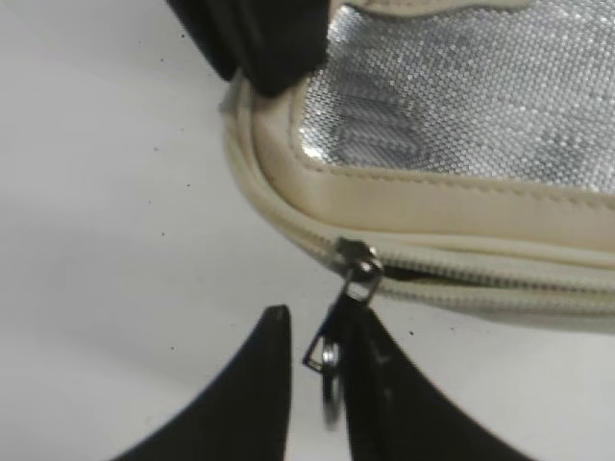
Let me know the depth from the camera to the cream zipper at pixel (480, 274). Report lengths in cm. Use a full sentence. Along the camera's viewing axis, the cream zipper at pixel (480, 274) is 8.7 cm out.
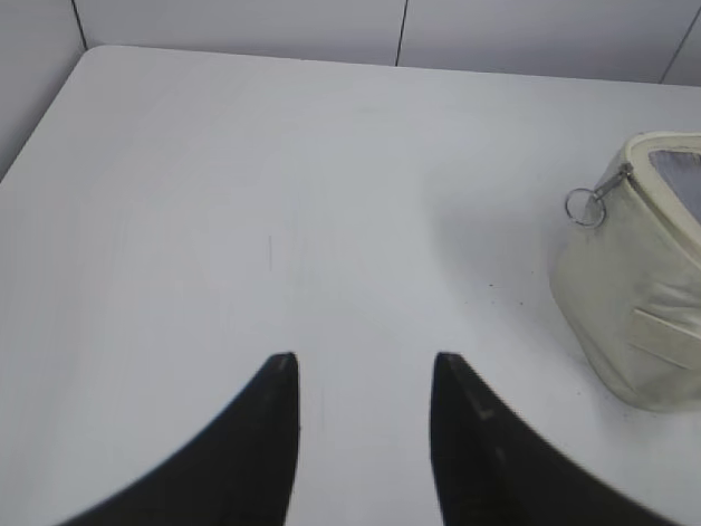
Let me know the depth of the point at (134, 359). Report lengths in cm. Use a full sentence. Along the camera's viewing axis, the point at (134, 359) is 38.8 cm out.
